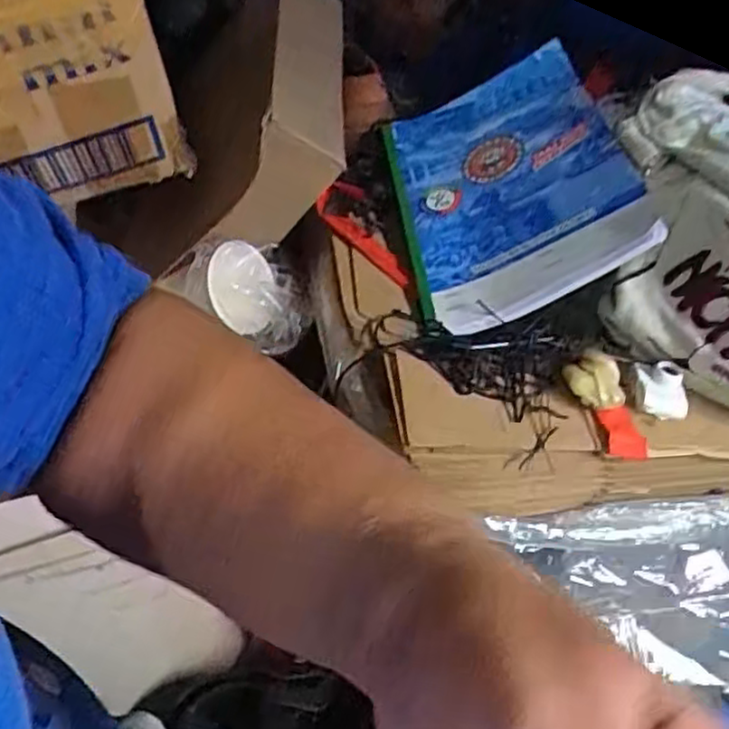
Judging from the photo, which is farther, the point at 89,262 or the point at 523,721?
the point at 89,262

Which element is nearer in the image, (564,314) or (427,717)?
(427,717)

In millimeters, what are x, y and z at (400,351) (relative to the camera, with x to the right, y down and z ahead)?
(23, -9, 475)

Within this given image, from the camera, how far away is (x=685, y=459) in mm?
453

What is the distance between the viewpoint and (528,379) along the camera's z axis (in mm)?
469

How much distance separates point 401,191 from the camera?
575mm

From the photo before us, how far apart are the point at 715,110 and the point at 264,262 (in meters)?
0.339

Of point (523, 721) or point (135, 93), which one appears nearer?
point (523, 721)

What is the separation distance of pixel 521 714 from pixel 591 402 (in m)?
0.346

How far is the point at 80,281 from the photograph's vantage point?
0.846 feet

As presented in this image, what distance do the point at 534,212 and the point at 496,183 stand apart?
1.80 inches

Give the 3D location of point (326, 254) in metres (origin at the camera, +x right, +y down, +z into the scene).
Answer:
(-0.029, -0.084, 0.550)

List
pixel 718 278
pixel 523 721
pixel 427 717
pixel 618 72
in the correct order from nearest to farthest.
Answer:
pixel 523 721, pixel 427 717, pixel 718 278, pixel 618 72

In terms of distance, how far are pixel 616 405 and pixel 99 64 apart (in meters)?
0.373

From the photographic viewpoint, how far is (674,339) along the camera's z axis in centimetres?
47.5

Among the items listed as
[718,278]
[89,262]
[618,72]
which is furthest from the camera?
[618,72]

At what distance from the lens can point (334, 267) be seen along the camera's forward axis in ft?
1.757

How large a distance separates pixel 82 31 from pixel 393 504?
0.349m

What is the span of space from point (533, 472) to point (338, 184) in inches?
11.32

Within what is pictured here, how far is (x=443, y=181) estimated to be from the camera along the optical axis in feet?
1.845

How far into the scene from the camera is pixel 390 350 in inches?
18.95

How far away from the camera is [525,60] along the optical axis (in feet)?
1.864

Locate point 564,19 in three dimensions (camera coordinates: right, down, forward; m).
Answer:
(0.141, -0.242, 0.507)
